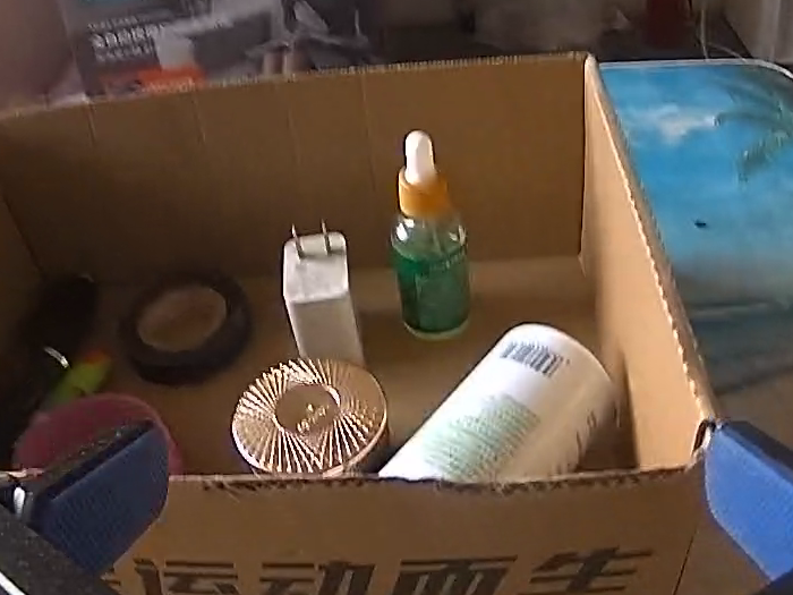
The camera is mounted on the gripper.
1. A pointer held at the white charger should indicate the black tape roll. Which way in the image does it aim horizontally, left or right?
left
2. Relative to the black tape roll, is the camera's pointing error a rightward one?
yes
